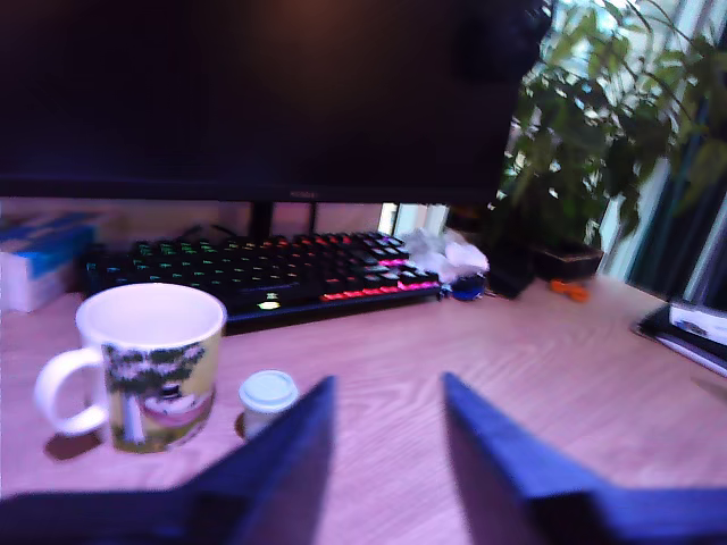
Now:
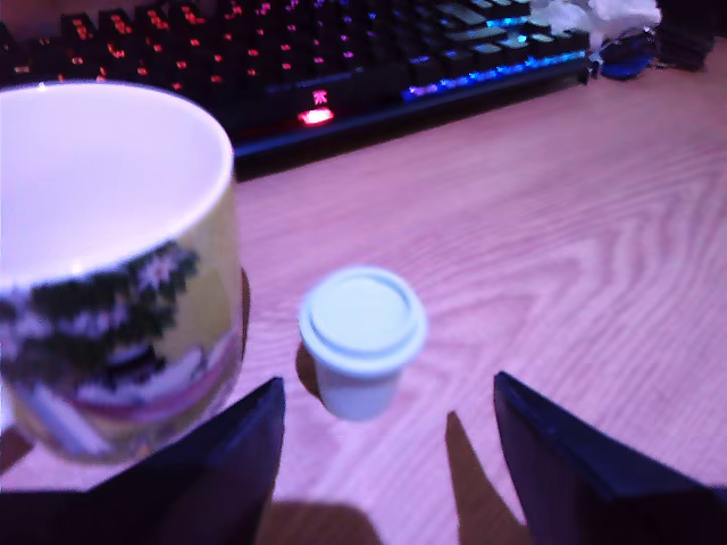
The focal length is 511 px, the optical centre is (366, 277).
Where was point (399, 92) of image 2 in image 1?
[318, 296]
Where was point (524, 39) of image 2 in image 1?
[397, 274]
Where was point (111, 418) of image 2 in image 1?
[152, 419]
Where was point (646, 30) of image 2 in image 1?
[479, 275]
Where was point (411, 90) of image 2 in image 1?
[325, 296]
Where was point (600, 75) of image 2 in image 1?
[451, 297]
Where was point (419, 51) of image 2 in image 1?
[333, 276]
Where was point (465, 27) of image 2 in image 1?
[364, 264]
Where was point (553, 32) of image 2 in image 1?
[417, 271]
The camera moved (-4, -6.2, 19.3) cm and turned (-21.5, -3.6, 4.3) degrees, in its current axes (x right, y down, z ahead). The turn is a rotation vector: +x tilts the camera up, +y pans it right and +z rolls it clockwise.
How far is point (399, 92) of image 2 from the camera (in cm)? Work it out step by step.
Same point in image 1: (318, 296)
Lens distortion: small
Corrected for the turn = (318, 296) rotated by (21.5, 3.6, -4.3) degrees = (343, 100)
Shift in x = 343 − 399 = -56 px
Pixels from centre = 343 − 366 = -23 px
Depth = (focal length × move right − pixels from centre × move ahead) ÷ shift = (511 × (-4) − (-23) × 19.3) ÷ (-56) = (-2044 − (-443.9)) ÷ (-56) = -1600.1 ÷ (-56) = 28.6 cm
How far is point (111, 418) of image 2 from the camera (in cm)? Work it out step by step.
Same point in image 1: (152, 419)
Lens distortion: small
Corrected for the turn = (152, 419) rotated by (21.5, 3.6, -4.3) degrees = (199, 236)
Shift in y = 236 − 418 = -182 px
Pixels from centre = 236 − 277 = -41 px
Depth = (focal length × move down − pixels from centre × move ahead) ÷ shift = (511 × (-6.2) − (-41) × 19.3) ÷ (-182) = (-3168.2 − (-791.3)) ÷ (-182) = -2376.9 ÷ (-182) = 13.1 cm
